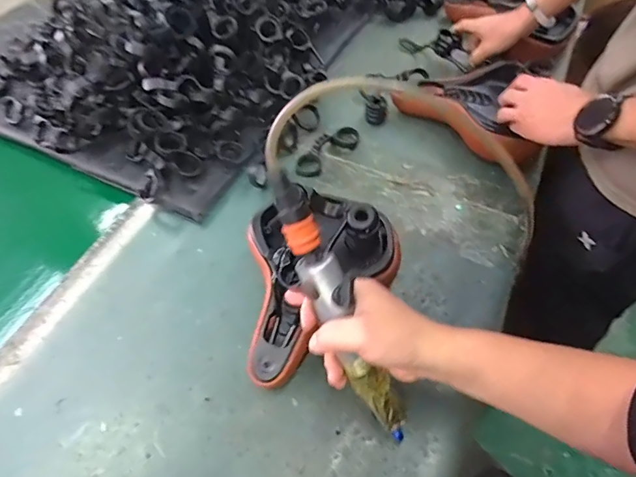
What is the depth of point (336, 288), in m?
0.374
